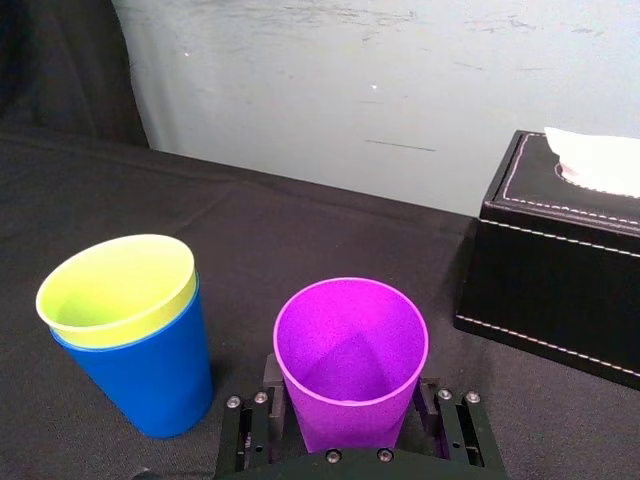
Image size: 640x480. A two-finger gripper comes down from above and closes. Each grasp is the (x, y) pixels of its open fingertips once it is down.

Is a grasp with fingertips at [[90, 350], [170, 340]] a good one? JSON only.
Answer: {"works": false, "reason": "too_narrow"}

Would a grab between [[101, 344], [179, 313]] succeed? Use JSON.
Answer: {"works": false, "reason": "too_narrow"}

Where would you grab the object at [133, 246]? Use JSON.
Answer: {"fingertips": [[39, 368], [222, 288]]}

